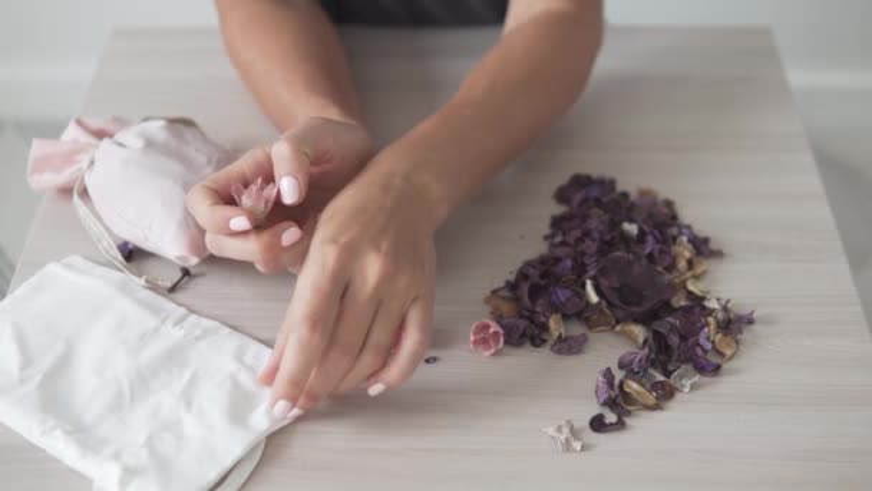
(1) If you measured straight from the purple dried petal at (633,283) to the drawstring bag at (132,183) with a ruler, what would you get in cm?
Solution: 34.8cm
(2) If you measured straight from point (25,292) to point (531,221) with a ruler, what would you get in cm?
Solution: 35.6cm
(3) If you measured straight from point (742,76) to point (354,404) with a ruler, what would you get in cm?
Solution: 47.8cm
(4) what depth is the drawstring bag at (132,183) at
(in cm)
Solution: 84.8cm
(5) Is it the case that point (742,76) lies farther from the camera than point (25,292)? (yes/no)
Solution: Yes
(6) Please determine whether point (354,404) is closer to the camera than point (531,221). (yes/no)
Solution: Yes
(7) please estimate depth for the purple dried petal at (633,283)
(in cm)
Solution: 82.5cm
